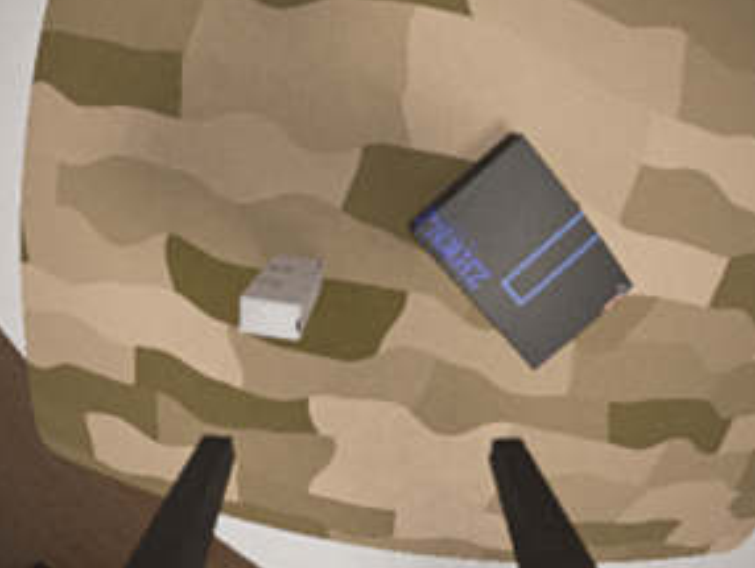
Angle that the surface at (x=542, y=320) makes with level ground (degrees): 0 deg
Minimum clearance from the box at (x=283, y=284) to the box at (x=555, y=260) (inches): 1.5 inches
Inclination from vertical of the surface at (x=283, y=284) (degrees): 0 deg
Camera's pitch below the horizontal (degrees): 71 deg
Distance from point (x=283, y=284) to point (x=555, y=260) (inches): 3.9 inches
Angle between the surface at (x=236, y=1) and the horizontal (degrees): 0 deg
